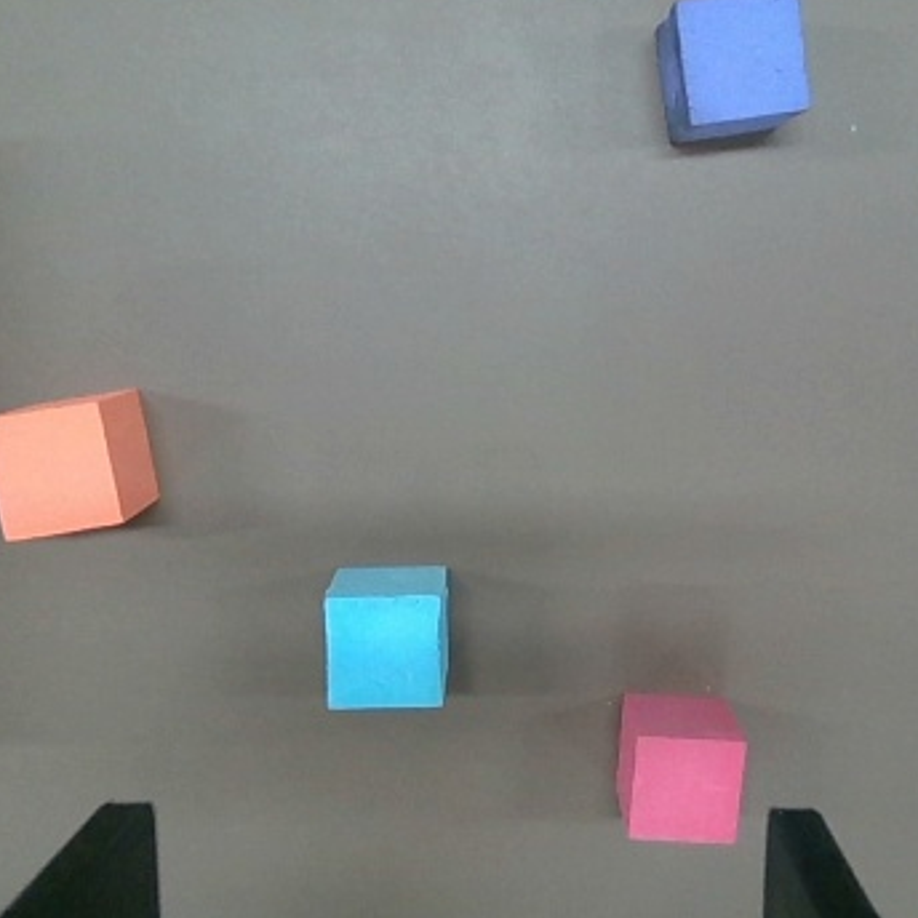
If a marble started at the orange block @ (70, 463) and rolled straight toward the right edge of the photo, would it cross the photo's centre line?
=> yes
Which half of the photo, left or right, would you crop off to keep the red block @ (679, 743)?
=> left
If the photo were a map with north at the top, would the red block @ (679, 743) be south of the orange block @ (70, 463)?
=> yes
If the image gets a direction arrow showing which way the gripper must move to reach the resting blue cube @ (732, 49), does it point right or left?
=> right
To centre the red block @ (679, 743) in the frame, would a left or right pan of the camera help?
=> right
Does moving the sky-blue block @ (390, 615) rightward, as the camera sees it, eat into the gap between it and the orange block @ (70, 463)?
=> no
